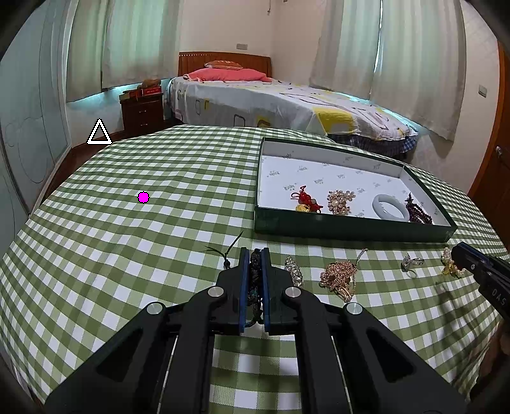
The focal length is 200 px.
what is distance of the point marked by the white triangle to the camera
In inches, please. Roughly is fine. 64
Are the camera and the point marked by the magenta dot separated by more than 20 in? no
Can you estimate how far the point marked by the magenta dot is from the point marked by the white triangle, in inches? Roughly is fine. 92
